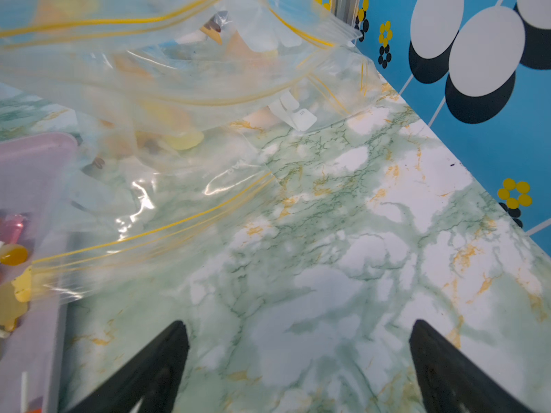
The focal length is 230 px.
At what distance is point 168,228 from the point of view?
20.3 centimetres

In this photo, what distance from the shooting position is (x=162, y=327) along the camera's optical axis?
16.6cm

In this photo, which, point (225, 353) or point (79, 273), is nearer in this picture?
point (225, 353)

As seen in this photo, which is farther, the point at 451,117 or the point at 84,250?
the point at 451,117

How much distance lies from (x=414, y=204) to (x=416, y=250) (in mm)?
44

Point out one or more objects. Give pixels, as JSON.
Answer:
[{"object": "bag", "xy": [163, 107]}]

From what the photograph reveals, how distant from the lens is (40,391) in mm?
149

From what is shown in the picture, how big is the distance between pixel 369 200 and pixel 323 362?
0.426 ft

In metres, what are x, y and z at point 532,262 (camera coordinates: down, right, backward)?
(0.043, 0.211, -0.175)

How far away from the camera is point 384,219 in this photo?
20.1cm

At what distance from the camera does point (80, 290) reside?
0.577 feet

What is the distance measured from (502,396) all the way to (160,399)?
10.4 centimetres

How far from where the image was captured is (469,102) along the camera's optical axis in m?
0.25

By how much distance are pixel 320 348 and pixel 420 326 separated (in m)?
0.09

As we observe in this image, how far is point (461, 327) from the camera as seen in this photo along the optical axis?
0.509ft

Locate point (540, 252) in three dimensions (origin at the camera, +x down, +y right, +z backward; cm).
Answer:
(3.6, 22.4, -17.9)

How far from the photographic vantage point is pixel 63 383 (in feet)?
0.50

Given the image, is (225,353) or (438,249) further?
(438,249)
